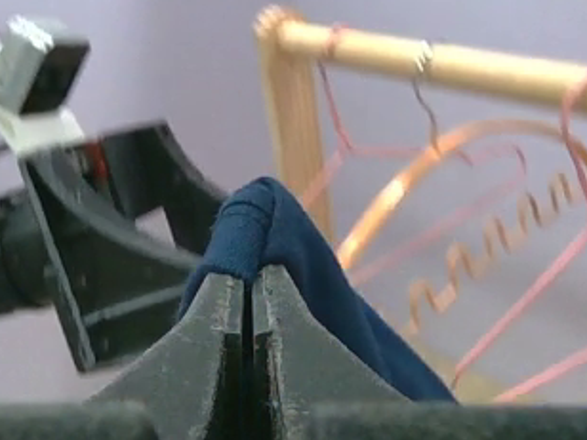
The z-distance from the camera to the point at (553, 10) is 30.7 in.
The z-distance from the camera to the point at (445, 301) is 41.1 in.
The z-distance from the camera to the point at (233, 280) is 5.0 in.
The z-distance from the camera to the point at (517, 420) is 1.4 in.
The z-distance from the camera to the point at (124, 319) is 12.6 in.
The z-distance from the camera to the point at (73, 296) is 12.4 in.
